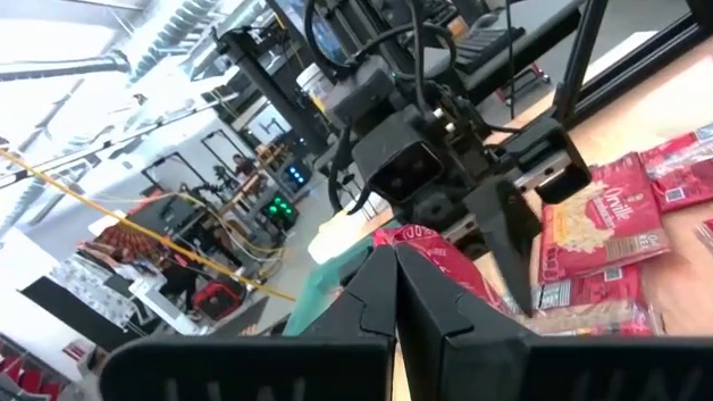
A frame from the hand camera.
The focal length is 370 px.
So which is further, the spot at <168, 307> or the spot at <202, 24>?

spot at <202, 24>

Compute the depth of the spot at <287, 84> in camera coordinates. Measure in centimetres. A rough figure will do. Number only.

103

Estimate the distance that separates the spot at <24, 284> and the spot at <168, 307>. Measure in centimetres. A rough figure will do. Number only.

214

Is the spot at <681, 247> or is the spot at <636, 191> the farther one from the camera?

spot at <636, 191>

